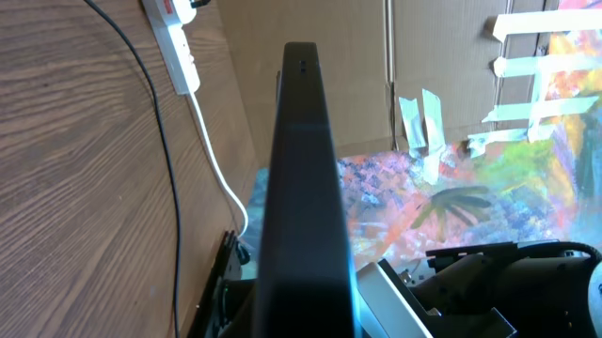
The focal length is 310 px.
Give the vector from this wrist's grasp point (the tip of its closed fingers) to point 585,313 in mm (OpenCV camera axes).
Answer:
(131, 32, 43)

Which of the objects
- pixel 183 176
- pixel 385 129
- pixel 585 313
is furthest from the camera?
pixel 385 129

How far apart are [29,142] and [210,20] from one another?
1.922 ft

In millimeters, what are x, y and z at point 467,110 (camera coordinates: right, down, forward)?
(504, -181, 929)

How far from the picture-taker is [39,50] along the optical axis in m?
0.257

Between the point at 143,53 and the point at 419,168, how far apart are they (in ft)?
2.884

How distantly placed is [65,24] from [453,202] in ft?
3.731

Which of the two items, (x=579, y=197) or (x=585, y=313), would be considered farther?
(x=579, y=197)

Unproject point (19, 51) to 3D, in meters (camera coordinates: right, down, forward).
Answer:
(-0.223, -0.094, 0.239)

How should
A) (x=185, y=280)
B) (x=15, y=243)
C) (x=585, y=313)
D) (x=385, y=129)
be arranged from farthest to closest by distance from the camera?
(x=385, y=129) > (x=185, y=280) > (x=15, y=243) > (x=585, y=313)

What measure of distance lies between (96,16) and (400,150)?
0.860 metres

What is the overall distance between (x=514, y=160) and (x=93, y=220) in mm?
1160

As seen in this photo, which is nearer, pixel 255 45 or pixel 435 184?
pixel 255 45

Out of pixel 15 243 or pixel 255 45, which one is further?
pixel 255 45

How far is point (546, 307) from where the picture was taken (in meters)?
0.154

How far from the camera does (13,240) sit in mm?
215

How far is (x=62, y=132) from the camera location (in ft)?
0.879

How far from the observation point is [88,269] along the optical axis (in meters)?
0.275

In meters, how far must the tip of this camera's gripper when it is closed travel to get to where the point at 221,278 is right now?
0.453

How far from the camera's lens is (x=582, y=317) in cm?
13.8

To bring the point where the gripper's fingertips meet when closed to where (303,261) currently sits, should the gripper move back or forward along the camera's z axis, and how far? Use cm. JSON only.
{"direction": "back", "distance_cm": 4.1}

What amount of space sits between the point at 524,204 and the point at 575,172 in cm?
18.5

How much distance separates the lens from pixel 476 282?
203 mm

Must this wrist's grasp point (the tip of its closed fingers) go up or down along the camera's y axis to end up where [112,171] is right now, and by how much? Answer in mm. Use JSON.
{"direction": "up", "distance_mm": 32}

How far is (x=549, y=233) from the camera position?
1.151 meters

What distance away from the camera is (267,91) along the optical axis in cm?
90.5

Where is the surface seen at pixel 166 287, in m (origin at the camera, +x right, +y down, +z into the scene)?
(-0.174, 0.152, 0.389)
